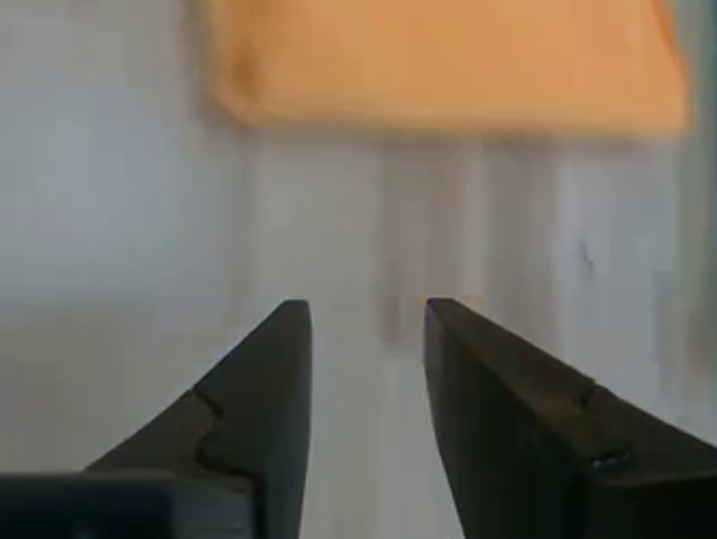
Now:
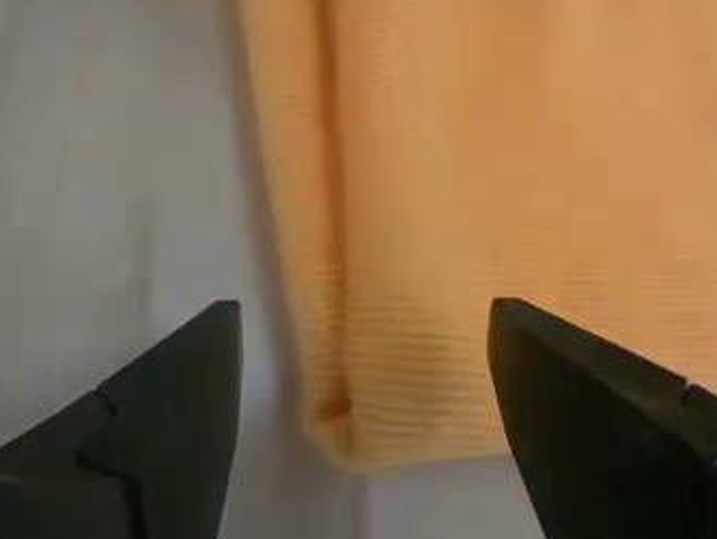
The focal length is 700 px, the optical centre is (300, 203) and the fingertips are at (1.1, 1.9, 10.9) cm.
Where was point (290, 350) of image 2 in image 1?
[206, 25]
